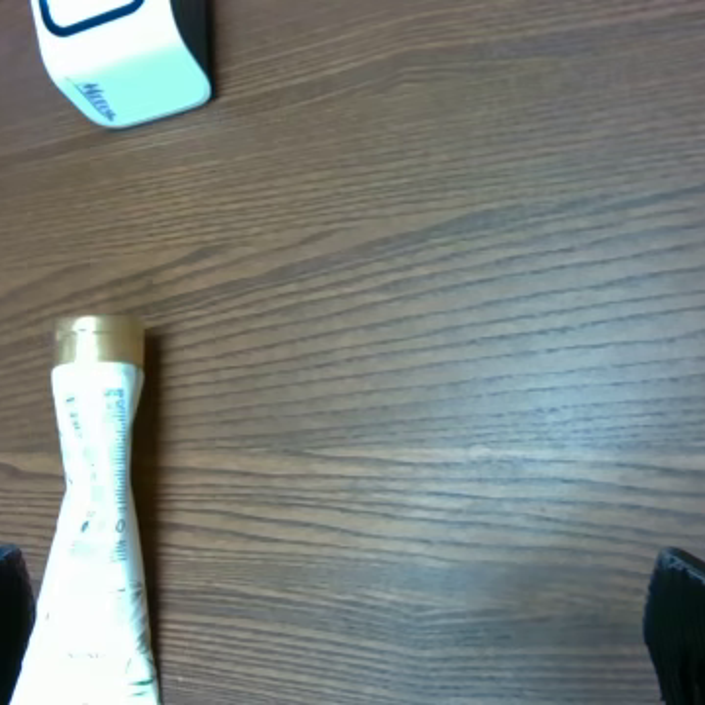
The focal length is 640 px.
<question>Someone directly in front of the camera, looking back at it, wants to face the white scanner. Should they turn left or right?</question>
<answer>Right.</answer>
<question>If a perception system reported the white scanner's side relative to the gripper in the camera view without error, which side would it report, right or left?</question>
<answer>Left.</answer>
